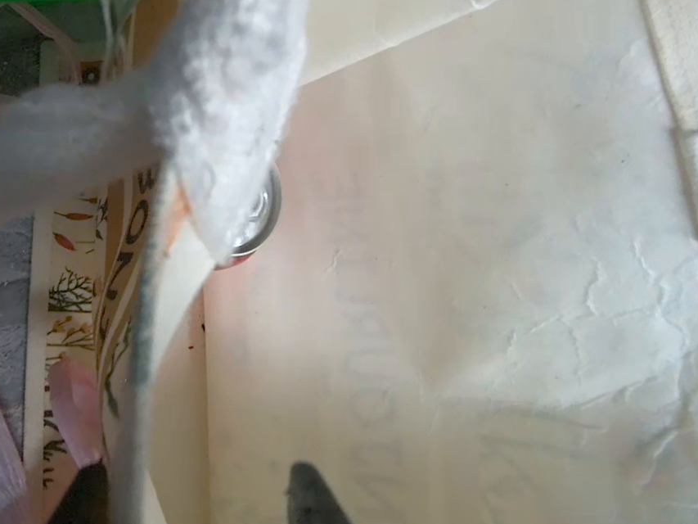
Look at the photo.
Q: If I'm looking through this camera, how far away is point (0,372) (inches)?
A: Around 10.7in.
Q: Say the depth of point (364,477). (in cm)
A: Roughly 30.2cm from the viewpoint.
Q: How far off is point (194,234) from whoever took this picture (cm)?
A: Approximately 7.2cm.
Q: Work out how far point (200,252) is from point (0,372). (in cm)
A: Somewhere around 26.6cm.
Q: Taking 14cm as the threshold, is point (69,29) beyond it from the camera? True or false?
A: True.
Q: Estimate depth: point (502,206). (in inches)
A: It's about 9.9in away.
